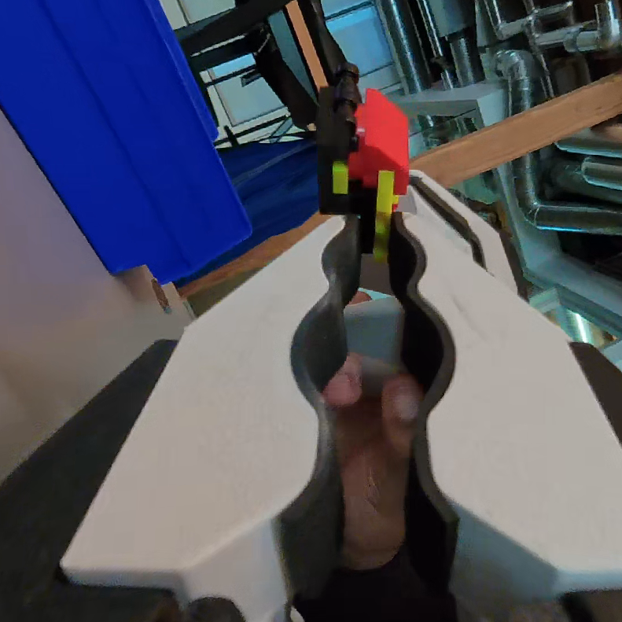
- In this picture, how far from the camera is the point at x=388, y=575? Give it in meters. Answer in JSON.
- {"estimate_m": 0.28}
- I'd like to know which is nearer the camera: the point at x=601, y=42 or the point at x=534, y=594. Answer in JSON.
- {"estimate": "point at x=534, y=594"}
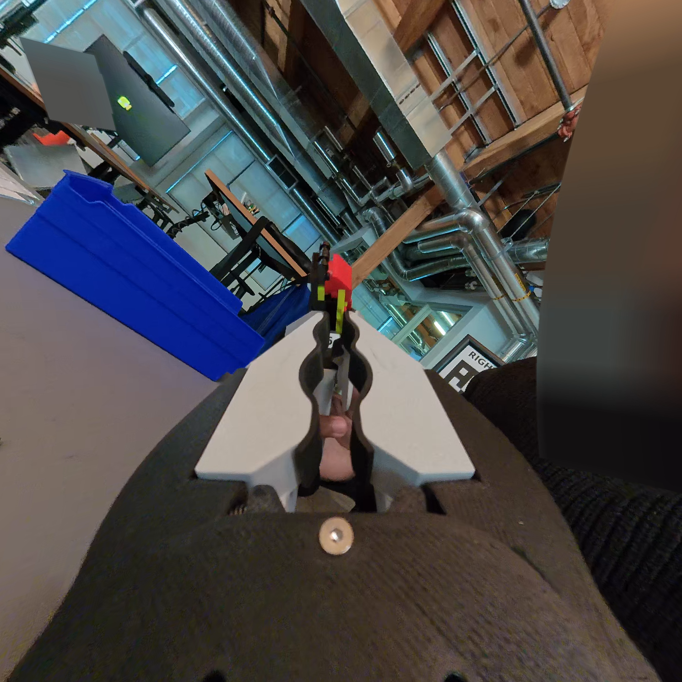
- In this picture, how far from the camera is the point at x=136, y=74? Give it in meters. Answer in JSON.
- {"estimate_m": 4.19}
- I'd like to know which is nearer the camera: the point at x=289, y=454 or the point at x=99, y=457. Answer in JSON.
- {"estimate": "point at x=289, y=454"}
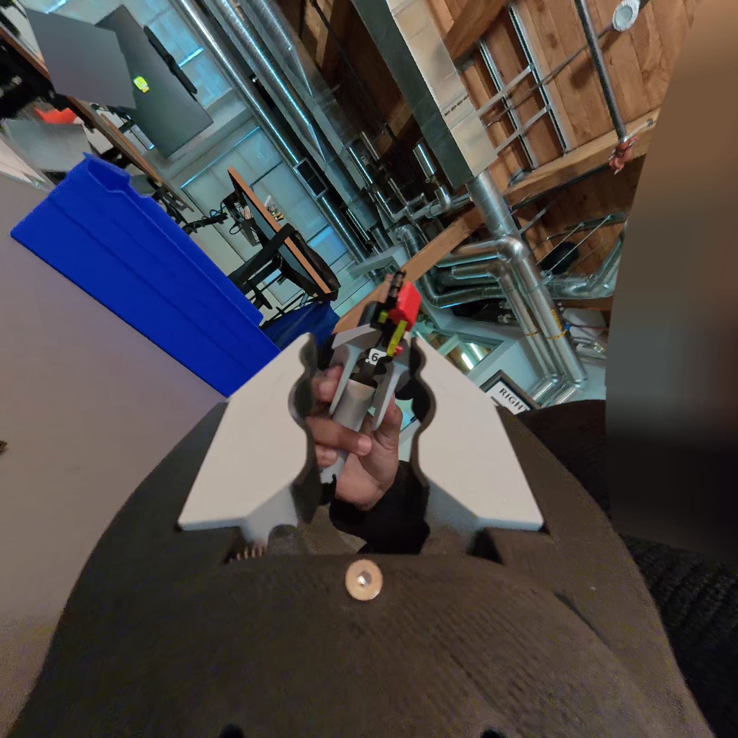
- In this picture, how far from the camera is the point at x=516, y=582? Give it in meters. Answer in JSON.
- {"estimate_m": 0.05}
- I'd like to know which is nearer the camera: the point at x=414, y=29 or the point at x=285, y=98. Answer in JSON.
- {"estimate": "point at x=414, y=29"}
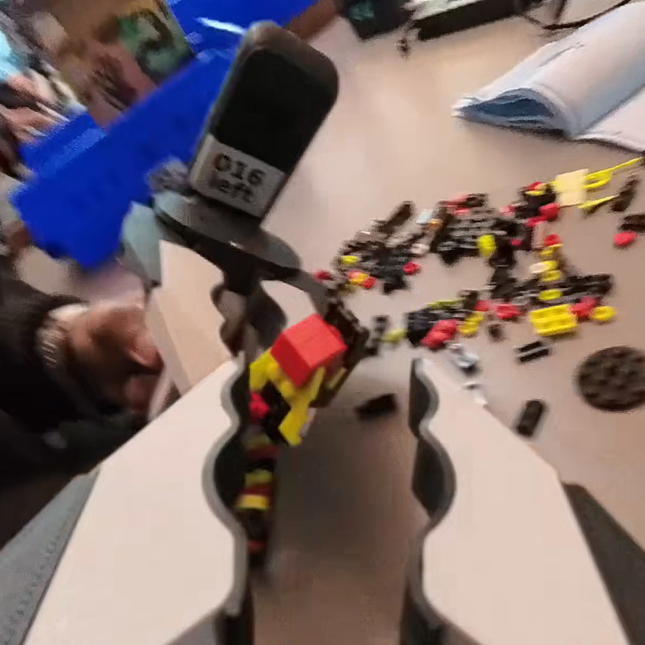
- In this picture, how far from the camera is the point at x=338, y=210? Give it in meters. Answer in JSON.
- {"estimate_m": 0.46}
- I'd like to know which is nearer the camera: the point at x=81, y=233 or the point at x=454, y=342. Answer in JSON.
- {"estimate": "point at x=454, y=342"}
